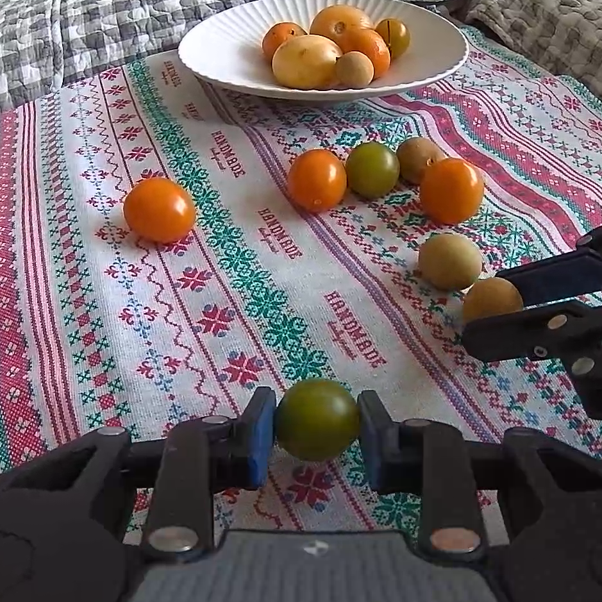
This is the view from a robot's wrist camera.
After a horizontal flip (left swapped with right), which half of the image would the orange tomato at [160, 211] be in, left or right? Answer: right
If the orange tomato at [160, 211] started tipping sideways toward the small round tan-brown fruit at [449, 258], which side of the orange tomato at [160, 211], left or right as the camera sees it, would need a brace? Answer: right
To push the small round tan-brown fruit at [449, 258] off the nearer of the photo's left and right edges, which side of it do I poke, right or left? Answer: left
